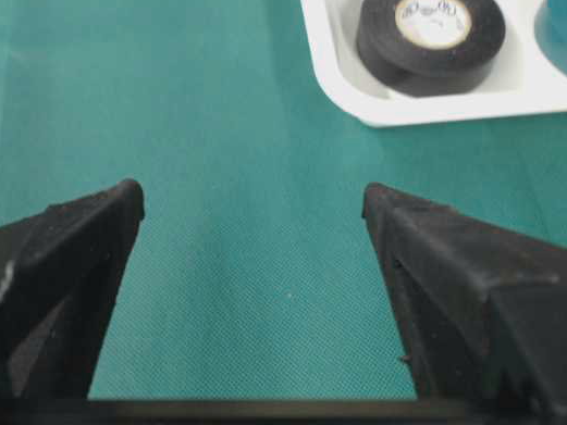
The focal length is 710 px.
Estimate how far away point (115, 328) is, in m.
0.280
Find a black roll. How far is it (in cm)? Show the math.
Location: (430, 28)
Endpoints: (358, 32), (504, 32)
Size in the image = 504 - 358 = 146 px
Physical size ≈ 6.9 cm
Depth = focal length × physical size / size in the image = 710 × 6.9 / 146 = 33.6 cm
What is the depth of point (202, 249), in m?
0.299
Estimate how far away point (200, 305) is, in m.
0.286
